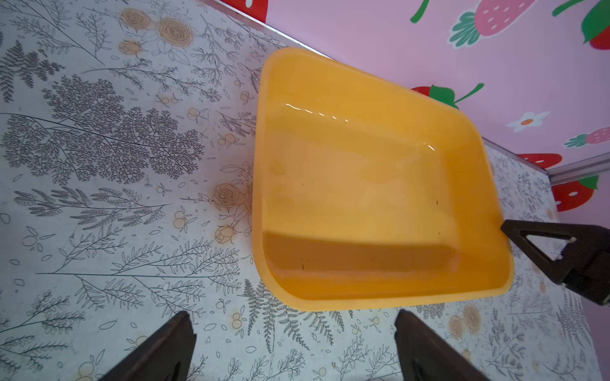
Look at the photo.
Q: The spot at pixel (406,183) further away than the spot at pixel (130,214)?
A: Yes
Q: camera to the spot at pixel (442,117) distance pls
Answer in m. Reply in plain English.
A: Roughly 0.338 m.
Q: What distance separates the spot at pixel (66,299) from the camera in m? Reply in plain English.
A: 0.171 m.
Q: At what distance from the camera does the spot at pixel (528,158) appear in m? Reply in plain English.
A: I'd estimate 0.543 m.
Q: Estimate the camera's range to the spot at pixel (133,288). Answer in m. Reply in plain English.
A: I'd say 0.188 m.
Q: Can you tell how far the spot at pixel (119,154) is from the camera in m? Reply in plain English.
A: Roughly 0.210 m.
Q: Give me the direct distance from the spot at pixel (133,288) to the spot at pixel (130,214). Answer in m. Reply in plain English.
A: ~0.063 m
